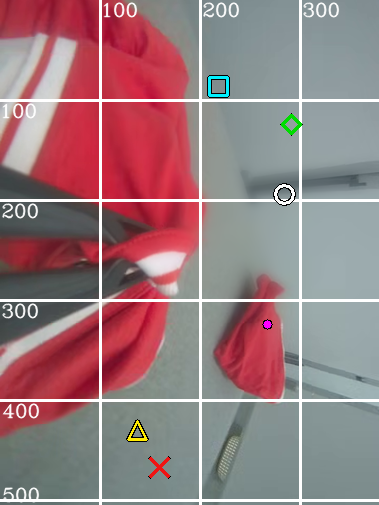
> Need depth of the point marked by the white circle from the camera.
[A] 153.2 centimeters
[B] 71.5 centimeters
[B] 71.5 centimeters
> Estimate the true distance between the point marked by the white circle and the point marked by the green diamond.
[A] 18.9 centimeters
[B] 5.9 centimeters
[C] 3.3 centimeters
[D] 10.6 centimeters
[A] 18.9 centimeters
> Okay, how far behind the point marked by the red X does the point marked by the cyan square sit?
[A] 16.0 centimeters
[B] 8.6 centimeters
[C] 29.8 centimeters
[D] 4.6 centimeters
[C] 29.8 centimeters
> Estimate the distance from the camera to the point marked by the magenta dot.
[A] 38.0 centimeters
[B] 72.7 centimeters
[A] 38.0 centimeters
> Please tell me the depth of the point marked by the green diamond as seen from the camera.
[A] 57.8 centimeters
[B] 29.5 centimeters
[A] 57.8 centimeters
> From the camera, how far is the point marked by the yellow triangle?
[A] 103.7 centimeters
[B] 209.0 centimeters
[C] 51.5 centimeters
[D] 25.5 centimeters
[D] 25.5 centimeters
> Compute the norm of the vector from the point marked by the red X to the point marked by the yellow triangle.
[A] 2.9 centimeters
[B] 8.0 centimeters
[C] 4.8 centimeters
[B] 8.0 centimeters
